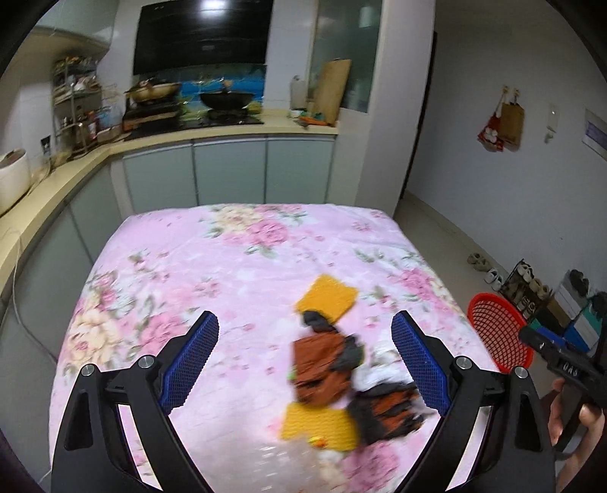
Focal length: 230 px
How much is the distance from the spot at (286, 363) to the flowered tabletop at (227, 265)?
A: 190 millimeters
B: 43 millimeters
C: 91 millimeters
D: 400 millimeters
A
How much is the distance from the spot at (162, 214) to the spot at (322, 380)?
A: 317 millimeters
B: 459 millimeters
B
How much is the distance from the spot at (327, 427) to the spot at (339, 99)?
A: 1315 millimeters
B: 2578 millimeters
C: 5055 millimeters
A
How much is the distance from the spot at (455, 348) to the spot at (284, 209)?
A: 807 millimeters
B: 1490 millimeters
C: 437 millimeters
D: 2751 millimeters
C
